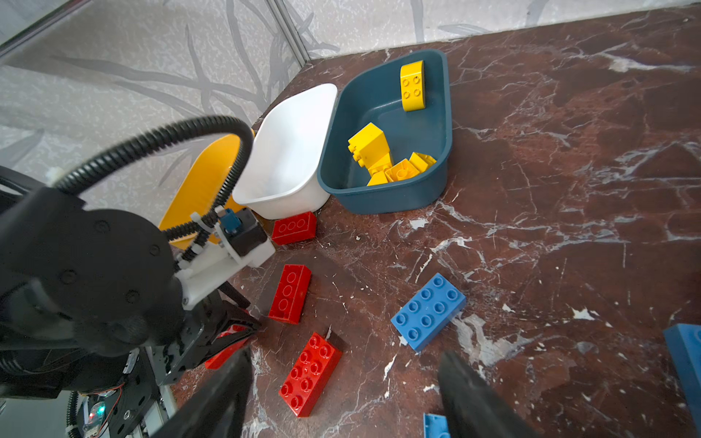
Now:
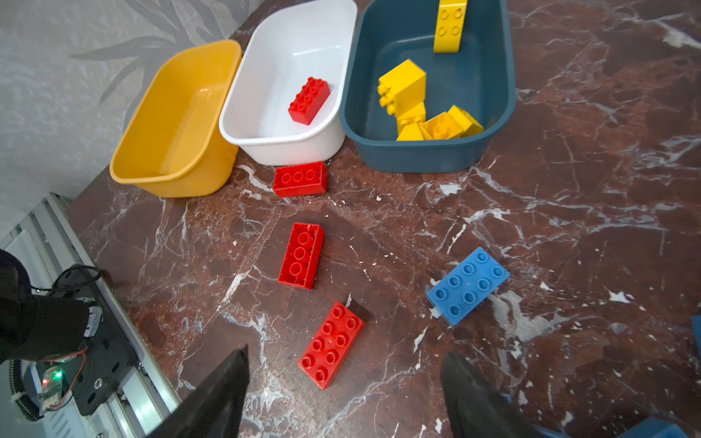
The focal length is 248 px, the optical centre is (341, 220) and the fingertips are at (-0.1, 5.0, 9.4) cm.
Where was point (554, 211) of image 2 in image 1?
[513, 234]
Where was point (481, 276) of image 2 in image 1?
[437, 300]
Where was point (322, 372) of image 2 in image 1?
[297, 399]
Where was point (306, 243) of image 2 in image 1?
[293, 281]
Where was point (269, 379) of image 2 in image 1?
[258, 410]
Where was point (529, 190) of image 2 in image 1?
[490, 217]
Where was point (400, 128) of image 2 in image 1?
[371, 176]
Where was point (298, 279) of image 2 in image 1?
[285, 313]
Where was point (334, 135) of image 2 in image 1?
[318, 189]
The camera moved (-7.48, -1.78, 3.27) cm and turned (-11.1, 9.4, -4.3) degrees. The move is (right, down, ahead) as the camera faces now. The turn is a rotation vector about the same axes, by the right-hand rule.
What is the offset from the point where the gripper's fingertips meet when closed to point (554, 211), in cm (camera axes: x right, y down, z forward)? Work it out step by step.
Match in image 1: (513, 234)
Lens distortion: small
Without the rotation = (513, 234) rotated by (11.1, -9.4, 4.3) degrees = (459, 197)
Parallax in x = 459 - 554 = -95 px
Pixels from centre = 459 - 341 = 118 px
Depth = (focal length * move right - pixels from centre * move ahead) / parallax = (248 * (-7.48) - 118 * 3.27) / (-95) = (-1855.04 - 385.86) / (-95) = -2240.9 / (-95) = 23.6 cm
Right of the camera = (x - centre x) * depth / focal length = (554 - 341) * 23.6 / 248 = 20.3 cm
Down from the camera = (y - centre y) * depth / focal length = (211 - 220) * 23.6 / 248 = -0.9 cm
Offset = (right, down, depth) - fingertips = (20.3, -0.9, 23.6) - (-0.1, 5.0, 9.4) = (20.4, -5.9, 14.2) cm
Between the fingers? no
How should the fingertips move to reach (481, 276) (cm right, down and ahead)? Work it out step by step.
Match in image 1: (437, 300)
Lens distortion: small
Without the rotation = (437, 300) rotated by (11.1, -9.4, 4.3) degrees = (386, 252)
Parallax in x = 386 - 481 = -95 px
Pixels from centre = 386 - 341 = 45 px
Depth = (focal length * move right - pixels from centre * move ahead) / parallax = (248 * (-7.48) - 45 * 3.27) / (-95) = (-1855.04 - 147.15) / (-95) = -2002.19 / (-95) = 21.1 cm
Right of the camera ~ 11.9 cm
Down from the camera ~ 4.5 cm
Offset = (right, down, depth) - fingertips = (11.9, 4.5, 21.1) - (-0.1, 5.0, 9.4) = (12.0, -0.5, 11.7) cm
Between the fingers? no
